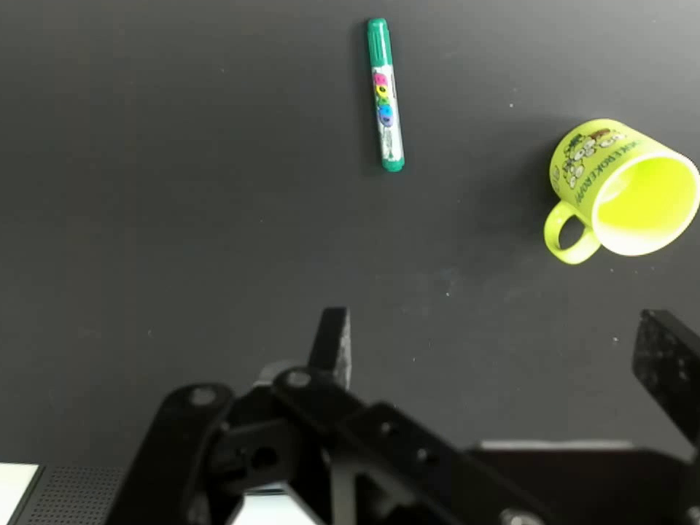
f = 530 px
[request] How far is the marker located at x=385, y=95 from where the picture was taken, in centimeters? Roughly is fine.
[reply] The camera is 42 centimeters from the marker located at x=385, y=95.
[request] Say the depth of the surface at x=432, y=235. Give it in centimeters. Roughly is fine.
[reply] Roughly 51 centimeters from the viewpoint.
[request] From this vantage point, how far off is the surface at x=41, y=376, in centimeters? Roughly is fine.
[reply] It's roughly 57 centimeters from the lens.
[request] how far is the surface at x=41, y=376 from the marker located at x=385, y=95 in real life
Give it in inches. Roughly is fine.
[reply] I get 17 inches.
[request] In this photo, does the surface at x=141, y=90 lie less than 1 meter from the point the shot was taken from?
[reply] Yes.
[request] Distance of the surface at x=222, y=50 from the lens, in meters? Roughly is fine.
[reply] Somewhere near 0.42 meters.
